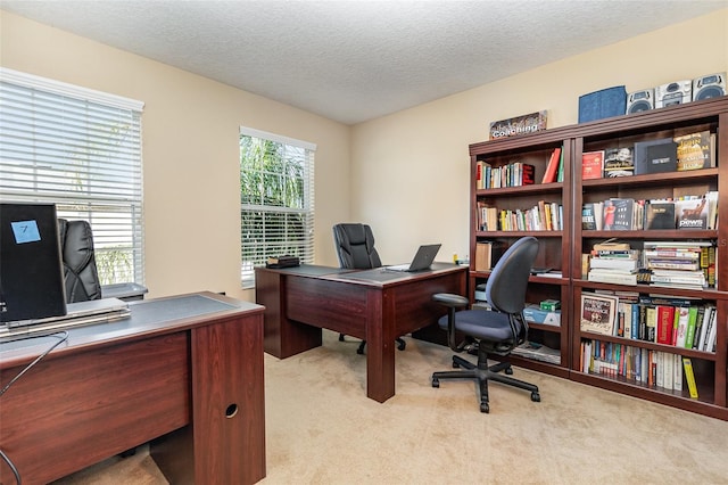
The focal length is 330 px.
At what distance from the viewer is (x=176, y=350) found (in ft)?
3.95

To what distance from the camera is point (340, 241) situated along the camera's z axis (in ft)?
10.6

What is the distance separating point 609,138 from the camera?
2477mm

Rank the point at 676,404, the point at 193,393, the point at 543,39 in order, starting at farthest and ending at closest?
the point at 543,39, the point at 676,404, the point at 193,393

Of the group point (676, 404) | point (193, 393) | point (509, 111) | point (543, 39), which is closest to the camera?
point (193, 393)

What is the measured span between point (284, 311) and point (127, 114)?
6.73ft

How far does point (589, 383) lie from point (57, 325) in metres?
3.05

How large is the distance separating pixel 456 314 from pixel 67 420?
212 centimetres

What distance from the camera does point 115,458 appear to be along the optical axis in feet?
5.32

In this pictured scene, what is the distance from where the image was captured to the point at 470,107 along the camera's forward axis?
331cm

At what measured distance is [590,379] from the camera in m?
2.36

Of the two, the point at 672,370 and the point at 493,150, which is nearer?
the point at 672,370

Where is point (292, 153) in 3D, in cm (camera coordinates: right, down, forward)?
(-85, -106, 387)

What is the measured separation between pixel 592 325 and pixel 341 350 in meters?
2.05

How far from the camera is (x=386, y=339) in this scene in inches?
84.2

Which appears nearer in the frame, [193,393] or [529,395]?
[193,393]

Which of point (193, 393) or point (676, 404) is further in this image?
point (676, 404)

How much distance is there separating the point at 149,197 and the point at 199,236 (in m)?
0.52

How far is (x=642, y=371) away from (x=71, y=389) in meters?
3.13

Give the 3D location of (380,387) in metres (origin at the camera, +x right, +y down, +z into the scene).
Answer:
(0.11, 0.95, 2.12)

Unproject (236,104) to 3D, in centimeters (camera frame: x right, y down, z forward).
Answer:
(-130, -140, 329)

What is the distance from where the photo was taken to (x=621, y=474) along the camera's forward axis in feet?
4.88

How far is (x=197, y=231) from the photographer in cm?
303
